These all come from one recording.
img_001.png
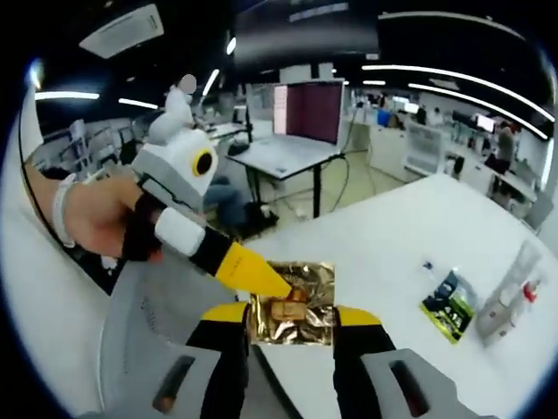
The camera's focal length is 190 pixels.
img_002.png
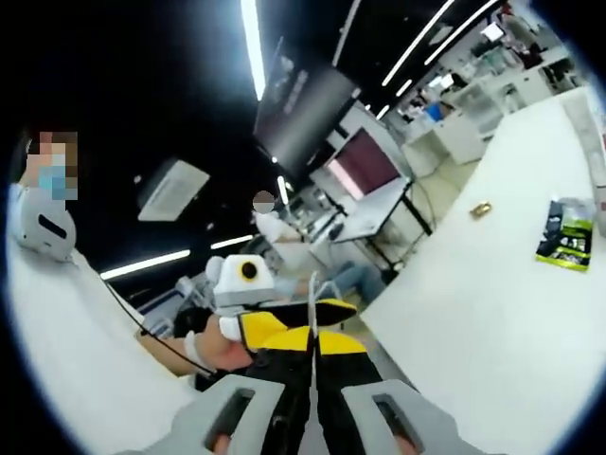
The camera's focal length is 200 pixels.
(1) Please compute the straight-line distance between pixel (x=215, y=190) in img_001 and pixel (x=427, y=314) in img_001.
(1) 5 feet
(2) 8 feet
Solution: 1
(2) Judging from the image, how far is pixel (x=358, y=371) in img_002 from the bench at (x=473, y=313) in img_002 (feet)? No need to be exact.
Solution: 1 foot
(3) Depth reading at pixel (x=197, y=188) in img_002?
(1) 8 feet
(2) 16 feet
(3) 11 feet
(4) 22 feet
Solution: 1
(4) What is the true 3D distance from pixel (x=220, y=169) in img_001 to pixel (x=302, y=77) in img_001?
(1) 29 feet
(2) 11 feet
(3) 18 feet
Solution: 2
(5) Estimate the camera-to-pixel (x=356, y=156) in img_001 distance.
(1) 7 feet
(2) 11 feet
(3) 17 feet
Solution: 2
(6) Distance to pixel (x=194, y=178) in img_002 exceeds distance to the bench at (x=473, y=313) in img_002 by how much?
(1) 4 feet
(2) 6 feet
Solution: 2
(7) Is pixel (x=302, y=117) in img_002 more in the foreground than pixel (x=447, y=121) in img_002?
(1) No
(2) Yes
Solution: 2
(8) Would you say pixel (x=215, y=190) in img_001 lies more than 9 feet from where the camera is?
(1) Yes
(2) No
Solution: 2
